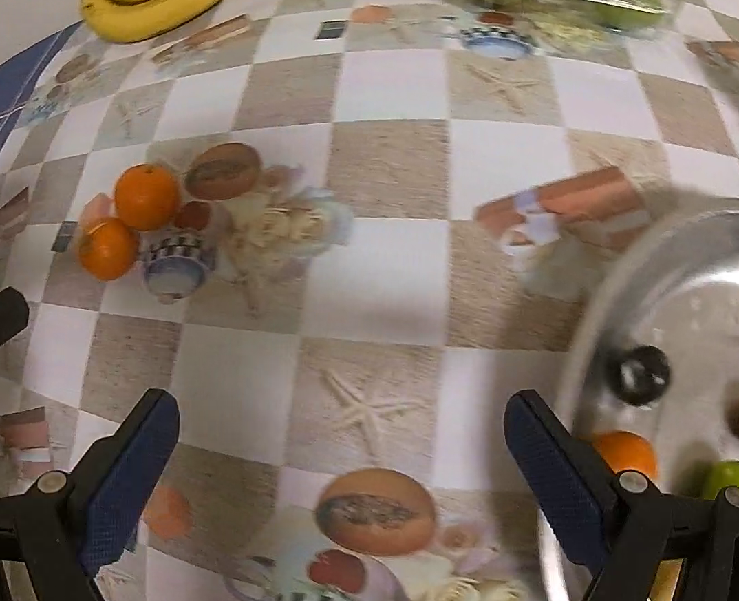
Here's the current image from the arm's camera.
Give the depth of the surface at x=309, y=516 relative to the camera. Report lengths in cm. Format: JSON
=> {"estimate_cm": 16.9}
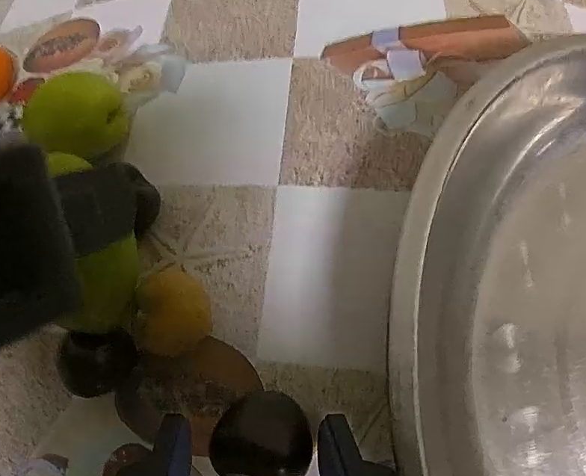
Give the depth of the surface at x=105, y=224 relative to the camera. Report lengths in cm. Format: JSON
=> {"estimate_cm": 9.6}
